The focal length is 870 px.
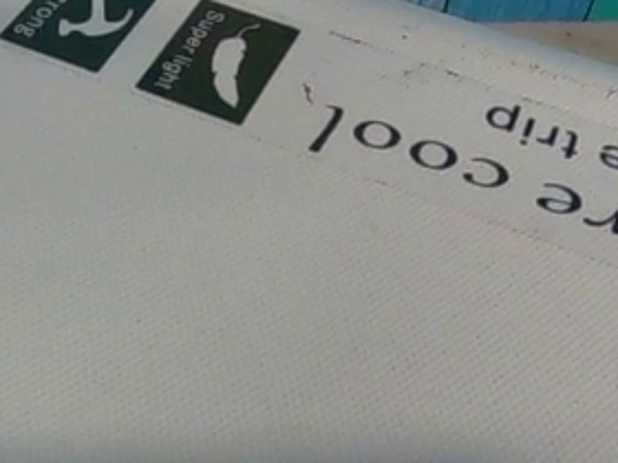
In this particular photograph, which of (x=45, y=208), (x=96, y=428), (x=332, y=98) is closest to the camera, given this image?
(x=96, y=428)

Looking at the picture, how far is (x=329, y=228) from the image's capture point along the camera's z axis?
0.144 metres

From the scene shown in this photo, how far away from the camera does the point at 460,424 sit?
122mm

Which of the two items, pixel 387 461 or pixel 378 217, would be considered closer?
pixel 387 461

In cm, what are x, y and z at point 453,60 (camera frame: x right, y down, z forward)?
(2.8, -3.3, 17.3)

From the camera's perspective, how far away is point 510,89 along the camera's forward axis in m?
0.169

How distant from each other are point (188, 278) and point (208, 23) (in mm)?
62

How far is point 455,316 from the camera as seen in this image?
0.442ft

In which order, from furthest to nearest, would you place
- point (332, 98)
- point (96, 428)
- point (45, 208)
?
1. point (332, 98)
2. point (45, 208)
3. point (96, 428)

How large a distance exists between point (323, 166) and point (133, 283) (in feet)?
0.132

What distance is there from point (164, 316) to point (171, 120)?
0.041 metres

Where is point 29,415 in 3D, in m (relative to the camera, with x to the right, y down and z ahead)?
(-0.038, 0.025, 0.115)

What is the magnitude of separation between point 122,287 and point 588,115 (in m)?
0.093

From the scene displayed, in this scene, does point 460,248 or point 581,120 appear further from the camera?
point 581,120

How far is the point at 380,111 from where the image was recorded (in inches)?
6.38

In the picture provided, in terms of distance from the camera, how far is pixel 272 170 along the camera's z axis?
0.150 metres

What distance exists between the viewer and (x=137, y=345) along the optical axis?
0.125 metres

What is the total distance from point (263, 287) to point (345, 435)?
0.091 feet

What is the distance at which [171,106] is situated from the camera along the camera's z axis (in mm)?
157

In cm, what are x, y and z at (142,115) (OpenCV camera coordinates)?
(-3.0, -2.1, 15.5)

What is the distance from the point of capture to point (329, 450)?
4.61 inches

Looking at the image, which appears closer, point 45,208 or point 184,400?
point 184,400

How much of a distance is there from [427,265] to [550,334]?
2.2 cm
